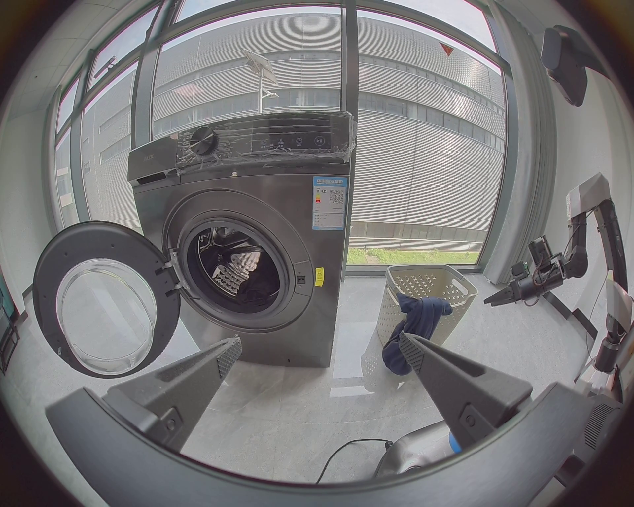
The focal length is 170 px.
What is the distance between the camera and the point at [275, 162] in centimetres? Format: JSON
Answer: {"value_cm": 29.5}
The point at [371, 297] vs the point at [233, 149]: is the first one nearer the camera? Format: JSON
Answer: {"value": false}
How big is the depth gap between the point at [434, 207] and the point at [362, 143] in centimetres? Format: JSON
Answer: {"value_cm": 17.9}
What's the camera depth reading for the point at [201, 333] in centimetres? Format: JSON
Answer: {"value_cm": 55.7}
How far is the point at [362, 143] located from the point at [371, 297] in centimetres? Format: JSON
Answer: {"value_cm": 96.5}
